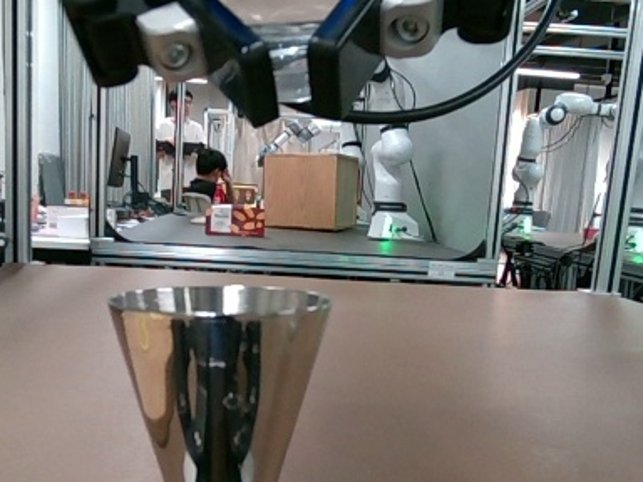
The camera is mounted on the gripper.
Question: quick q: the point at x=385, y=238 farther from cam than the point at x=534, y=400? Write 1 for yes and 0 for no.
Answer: 1

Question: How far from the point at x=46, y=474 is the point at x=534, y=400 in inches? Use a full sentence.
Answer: The straight-line distance between the point at x=534, y=400 and the point at x=46, y=474 is 16.3 inches.

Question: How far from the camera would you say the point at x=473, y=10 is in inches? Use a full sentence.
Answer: The depth of the point at x=473, y=10 is 9.7 inches.

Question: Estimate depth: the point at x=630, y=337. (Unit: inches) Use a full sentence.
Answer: Seen from the camera, the point at x=630, y=337 lies at a depth of 35.8 inches.

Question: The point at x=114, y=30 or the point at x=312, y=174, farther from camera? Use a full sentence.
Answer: Of the point at x=114, y=30 and the point at x=312, y=174, the camera is farther from the point at x=312, y=174.

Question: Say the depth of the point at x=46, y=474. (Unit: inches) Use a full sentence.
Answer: The point at x=46, y=474 is at a depth of 13.8 inches.

